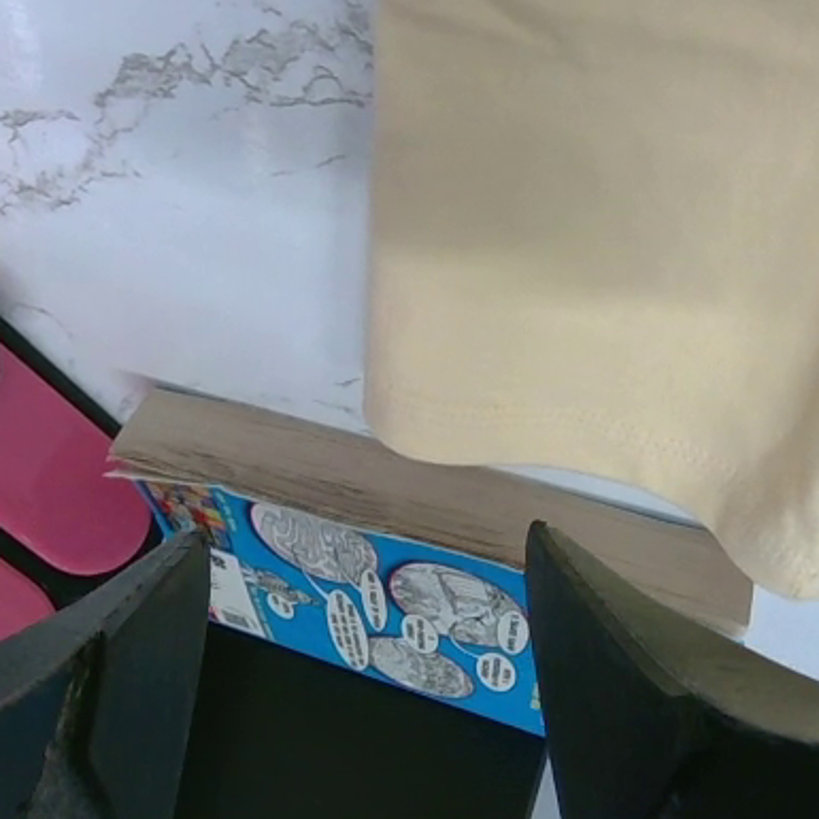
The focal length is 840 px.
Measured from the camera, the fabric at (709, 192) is 15.8 centimeters away.
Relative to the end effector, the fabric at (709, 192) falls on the right.
